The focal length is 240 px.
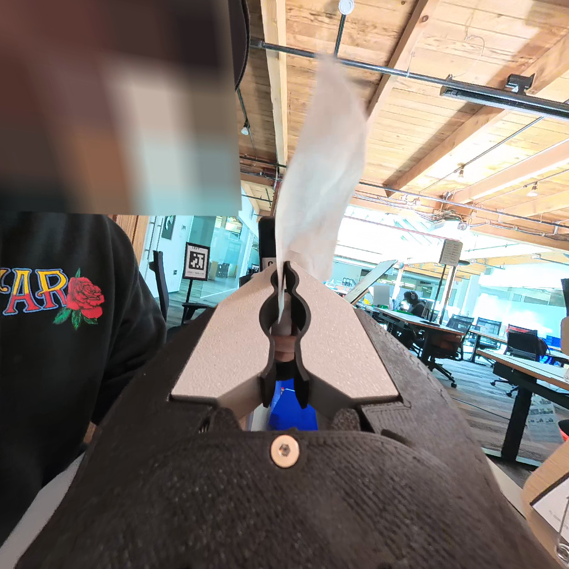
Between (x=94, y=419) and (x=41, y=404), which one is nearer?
(x=41, y=404)

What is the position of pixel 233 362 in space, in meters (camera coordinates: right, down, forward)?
(-0.015, 0.024, 0.073)

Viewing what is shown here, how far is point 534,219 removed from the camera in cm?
471.3

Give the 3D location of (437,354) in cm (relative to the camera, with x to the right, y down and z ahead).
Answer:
(213.9, 97.1, 335.1)

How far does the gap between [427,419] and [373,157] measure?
5069 mm

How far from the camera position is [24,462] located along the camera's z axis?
0.802 feet

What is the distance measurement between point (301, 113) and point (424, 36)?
1.75 m

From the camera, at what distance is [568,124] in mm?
2780

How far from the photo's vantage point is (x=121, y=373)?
37.8cm

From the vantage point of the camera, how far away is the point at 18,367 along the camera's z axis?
0.23m

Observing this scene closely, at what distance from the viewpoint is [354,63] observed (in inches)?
83.42

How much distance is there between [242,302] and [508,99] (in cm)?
344.3

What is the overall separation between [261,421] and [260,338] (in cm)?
48.7

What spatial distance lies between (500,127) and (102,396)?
455.8 centimetres

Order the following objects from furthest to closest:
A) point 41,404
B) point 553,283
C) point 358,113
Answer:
point 553,283
point 41,404
point 358,113

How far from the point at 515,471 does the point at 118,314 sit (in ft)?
8.80

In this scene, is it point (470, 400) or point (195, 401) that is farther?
point (470, 400)

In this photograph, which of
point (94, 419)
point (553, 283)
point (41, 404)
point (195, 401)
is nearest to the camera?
point (195, 401)

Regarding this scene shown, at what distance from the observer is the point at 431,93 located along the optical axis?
9.134 ft

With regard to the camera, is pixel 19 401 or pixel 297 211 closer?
pixel 297 211

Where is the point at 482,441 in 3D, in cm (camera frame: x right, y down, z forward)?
(167.5, 133.5, 203.5)

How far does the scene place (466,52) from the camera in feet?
7.43

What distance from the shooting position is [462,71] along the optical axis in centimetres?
244.0
